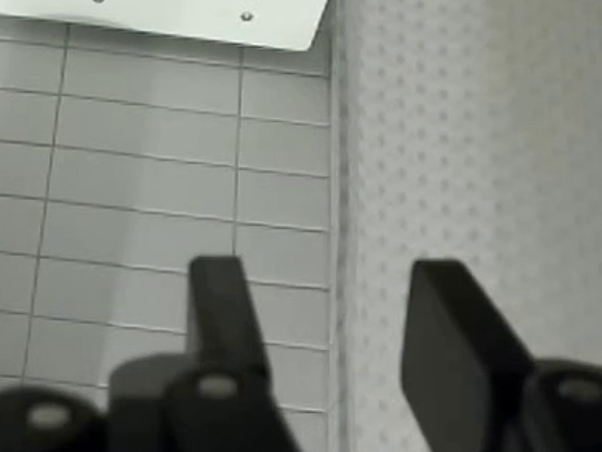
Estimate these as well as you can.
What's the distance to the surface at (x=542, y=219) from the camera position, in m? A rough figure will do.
0.34 metres
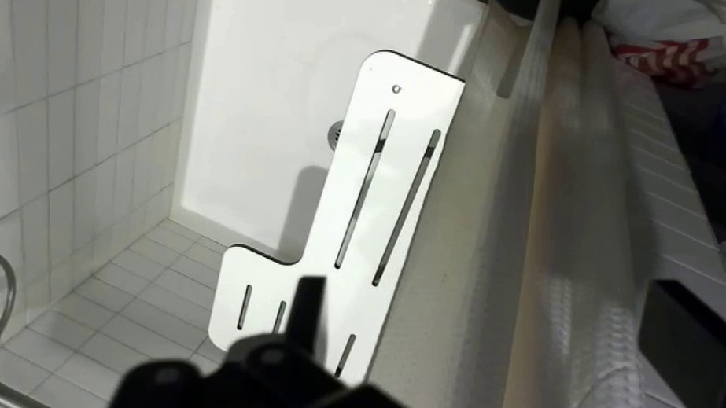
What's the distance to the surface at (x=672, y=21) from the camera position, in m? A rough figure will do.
1.16 metres
